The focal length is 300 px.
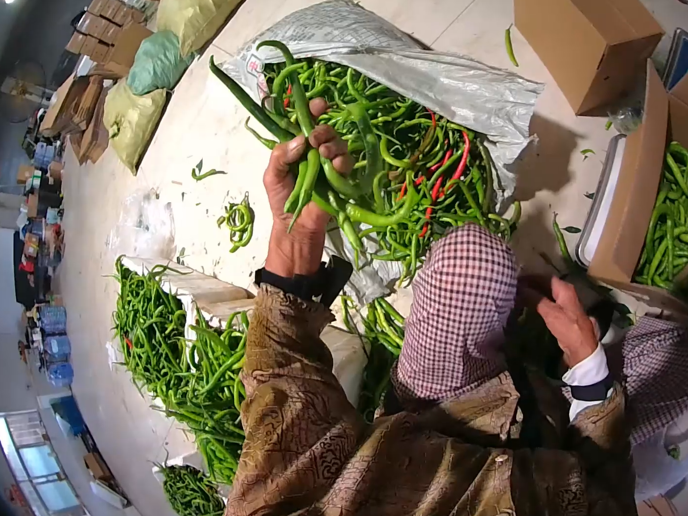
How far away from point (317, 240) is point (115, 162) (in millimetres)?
2217

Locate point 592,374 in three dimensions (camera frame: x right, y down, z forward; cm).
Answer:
(29.8, 15.6, 25.6)

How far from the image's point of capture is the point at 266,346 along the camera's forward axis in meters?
0.332

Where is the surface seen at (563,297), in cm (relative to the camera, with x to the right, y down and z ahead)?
(27.9, 5.9, 31.2)

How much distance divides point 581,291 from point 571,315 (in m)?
0.420

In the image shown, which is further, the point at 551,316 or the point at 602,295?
the point at 602,295

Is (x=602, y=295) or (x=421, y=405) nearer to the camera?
(x=421, y=405)

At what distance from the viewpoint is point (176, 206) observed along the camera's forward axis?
1229mm

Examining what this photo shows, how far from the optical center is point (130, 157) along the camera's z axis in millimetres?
1370

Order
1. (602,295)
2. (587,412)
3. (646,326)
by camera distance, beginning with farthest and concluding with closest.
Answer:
(602,295)
(646,326)
(587,412)

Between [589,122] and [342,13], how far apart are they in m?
0.720

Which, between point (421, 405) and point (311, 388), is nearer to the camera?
point (311, 388)

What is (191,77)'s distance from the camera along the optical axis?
1296 millimetres

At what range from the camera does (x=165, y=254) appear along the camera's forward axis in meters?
1.234

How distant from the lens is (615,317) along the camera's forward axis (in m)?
0.525

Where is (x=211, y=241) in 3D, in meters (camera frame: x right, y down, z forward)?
(-0.517, -0.053, 1.095)

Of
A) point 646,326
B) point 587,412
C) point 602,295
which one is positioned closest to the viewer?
point 587,412

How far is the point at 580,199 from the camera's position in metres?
0.565

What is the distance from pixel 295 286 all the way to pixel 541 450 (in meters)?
0.358

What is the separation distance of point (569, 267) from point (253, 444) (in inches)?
29.02

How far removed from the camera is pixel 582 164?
0.553m

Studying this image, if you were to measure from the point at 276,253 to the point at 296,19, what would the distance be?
2.391 feet

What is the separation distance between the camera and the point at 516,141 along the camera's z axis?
17.27 inches
